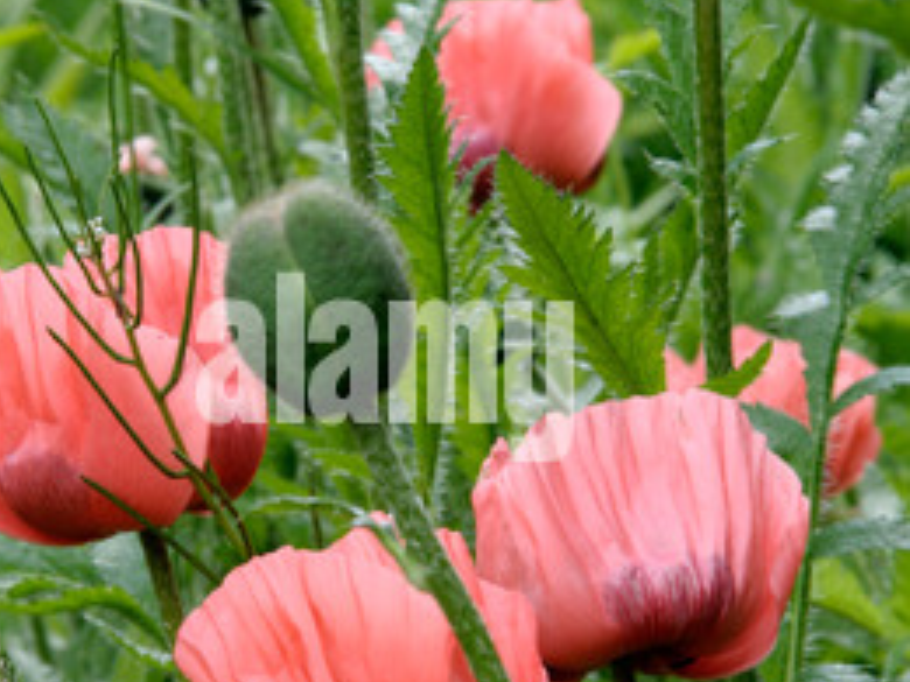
what is distance of the serrated leaf at pixel x=586, y=281 to the camera
No need to be exact.
approximately 25 inches

Determine the physical width of the green seed pod at pixel x=320, y=299. No need to be exact.
approximately 1 inch

Need depth of the green seed pod at pixel x=320, y=299 from the camera. No need to be exact.
approximately 20 inches

